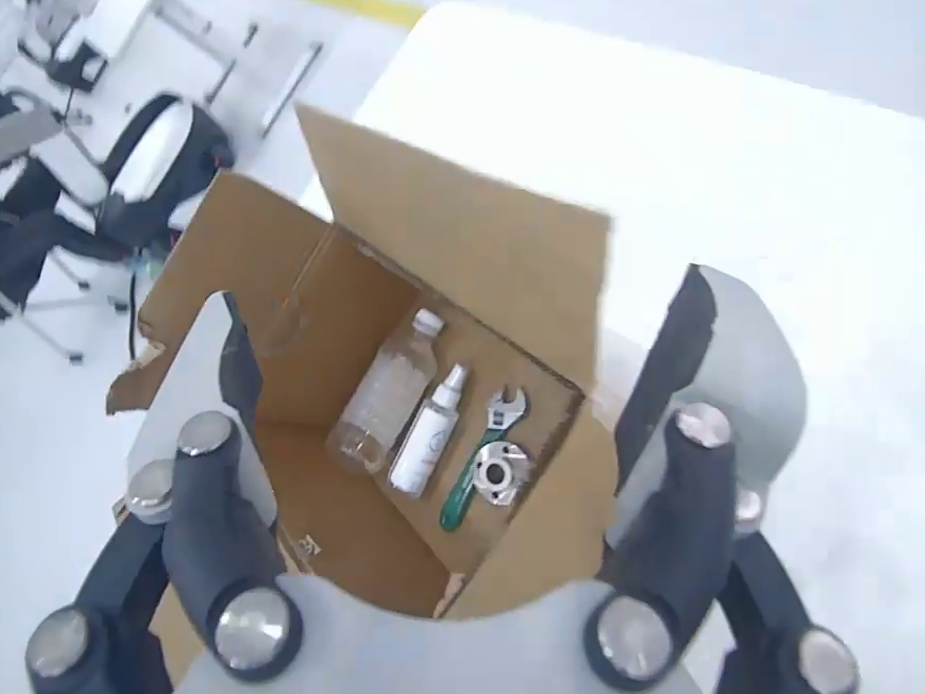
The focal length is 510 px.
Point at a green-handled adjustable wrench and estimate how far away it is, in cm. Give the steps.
Position in the image: (504, 412)
Opposite edges: (440, 522), (518, 388)
Span in the image = √((518 - 440)² + (522 - 388)²) = 155 px
True span ≈ 15.0 cm
Distance from the camera = focal length · true span / span in the image = 510 · 15.0 / 155 = 49.4 cm
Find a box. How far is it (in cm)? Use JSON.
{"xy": [509, 262], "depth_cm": 28.8}
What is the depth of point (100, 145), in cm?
305.6
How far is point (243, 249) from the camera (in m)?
0.429
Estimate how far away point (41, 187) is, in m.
1.952
